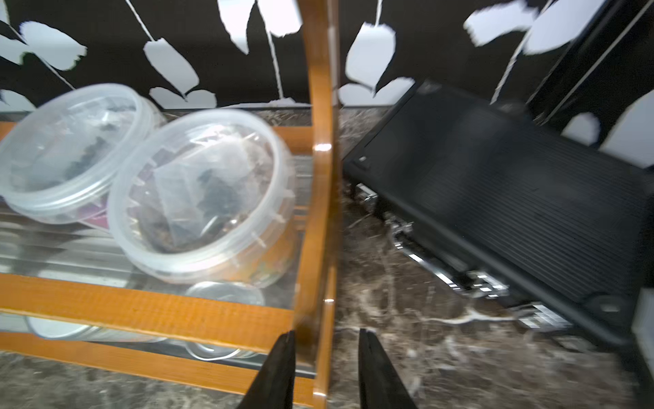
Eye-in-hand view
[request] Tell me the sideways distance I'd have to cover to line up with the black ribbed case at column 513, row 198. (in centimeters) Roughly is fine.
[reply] 20 cm to the right, roughly.
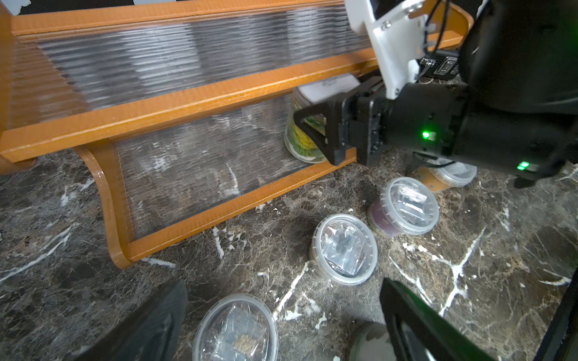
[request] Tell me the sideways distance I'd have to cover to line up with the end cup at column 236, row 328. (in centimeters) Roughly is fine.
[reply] 4 cm to the left, roughly.
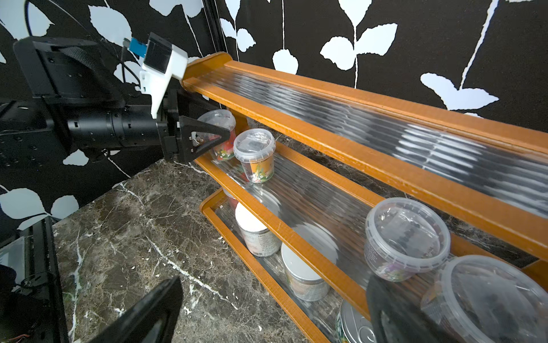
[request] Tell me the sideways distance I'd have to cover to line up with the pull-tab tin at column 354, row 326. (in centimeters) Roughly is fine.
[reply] 11 cm to the right, roughly.
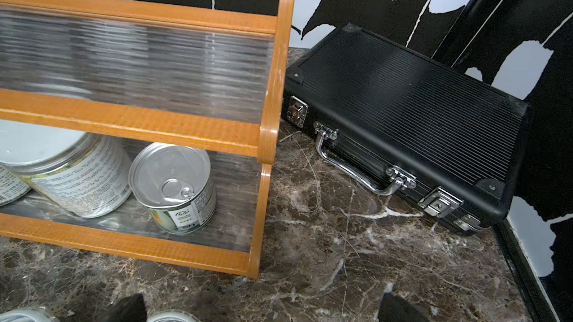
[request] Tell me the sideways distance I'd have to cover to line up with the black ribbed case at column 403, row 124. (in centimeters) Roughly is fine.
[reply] 17 cm to the right, roughly.
